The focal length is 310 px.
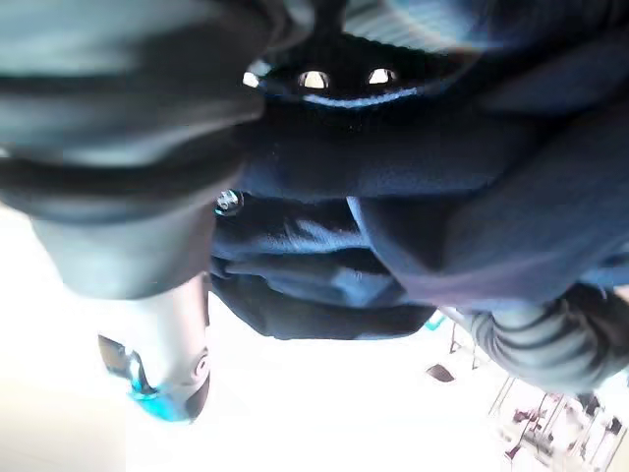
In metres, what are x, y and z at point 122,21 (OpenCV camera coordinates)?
(-0.042, -0.054, 0.072)

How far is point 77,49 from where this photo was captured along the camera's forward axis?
0.249 ft

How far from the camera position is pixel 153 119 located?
2.65 inches

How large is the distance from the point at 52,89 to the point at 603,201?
0.153m

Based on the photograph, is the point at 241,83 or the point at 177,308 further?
the point at 177,308

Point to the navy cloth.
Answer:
[413, 226]

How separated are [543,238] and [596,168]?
0.022m

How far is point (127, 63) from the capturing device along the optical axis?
0.062 meters

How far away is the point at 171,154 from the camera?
0.078 meters

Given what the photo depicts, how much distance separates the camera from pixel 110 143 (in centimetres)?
8.3

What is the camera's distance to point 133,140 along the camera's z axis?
7.0 cm

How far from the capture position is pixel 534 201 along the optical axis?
0.282 ft

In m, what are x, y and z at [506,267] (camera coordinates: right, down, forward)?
(0.062, 0.005, 0.093)

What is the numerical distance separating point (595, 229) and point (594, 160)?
19 mm

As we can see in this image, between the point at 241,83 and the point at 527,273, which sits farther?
the point at 527,273

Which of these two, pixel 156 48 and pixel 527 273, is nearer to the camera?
pixel 156 48

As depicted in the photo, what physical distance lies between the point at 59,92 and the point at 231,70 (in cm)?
5.1

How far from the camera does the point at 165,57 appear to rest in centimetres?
6.0
